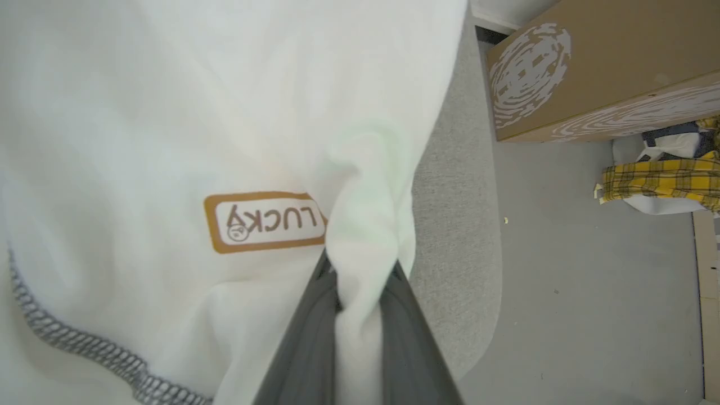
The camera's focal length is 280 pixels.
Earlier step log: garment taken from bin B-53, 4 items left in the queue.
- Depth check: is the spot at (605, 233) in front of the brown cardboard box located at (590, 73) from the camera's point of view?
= no
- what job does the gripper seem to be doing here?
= It seems to be handling a white piece of fabric, gripping a fold of it.
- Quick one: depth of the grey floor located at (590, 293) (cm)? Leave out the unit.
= 81.1
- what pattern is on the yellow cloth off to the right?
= Plaid with dark lines
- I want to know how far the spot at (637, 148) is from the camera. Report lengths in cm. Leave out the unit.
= 81.4
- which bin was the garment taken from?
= Bin B-53
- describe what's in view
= A dark gripper pinches white fabric with a brown-edged LUCKY patch over a grey surface, with a cardboard box and a yellow plaid cloth off to the side.
